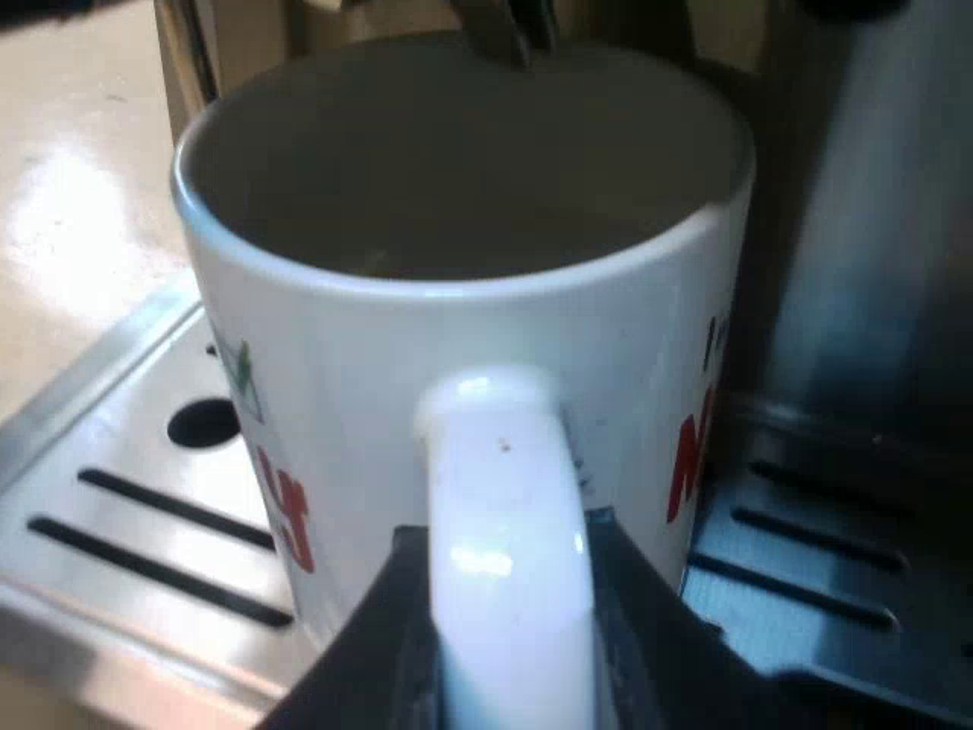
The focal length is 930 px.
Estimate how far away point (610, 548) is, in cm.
9.8
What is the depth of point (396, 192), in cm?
17.0
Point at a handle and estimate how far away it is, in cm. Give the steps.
Pixel: (500, 504)
Edges: (429, 557), (586, 544)
Span in the image = sqrt((586 - 429)^2 + (557 - 544)^2) = 158 px
Physical span ≈ 1.6 cm
Distance = focal length * physical span / span in the image = 930 * 1.6 / 158 = 9.4 cm
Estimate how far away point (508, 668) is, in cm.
8.6
